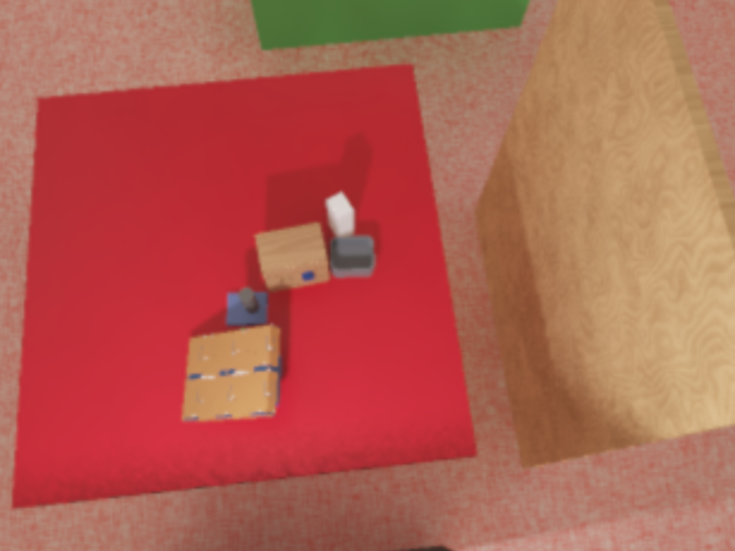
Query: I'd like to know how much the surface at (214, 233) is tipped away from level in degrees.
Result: 0 degrees
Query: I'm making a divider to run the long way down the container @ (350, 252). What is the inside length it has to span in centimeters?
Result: 7 centimetres
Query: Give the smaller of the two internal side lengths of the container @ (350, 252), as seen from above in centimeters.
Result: 6 centimetres
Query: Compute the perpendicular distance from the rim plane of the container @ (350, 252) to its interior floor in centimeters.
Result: 3 centimetres
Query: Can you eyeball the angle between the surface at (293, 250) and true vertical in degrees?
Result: 90 degrees
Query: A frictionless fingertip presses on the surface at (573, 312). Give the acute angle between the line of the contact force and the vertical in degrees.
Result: 90 degrees
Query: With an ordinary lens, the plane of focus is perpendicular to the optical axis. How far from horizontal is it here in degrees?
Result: 19 degrees
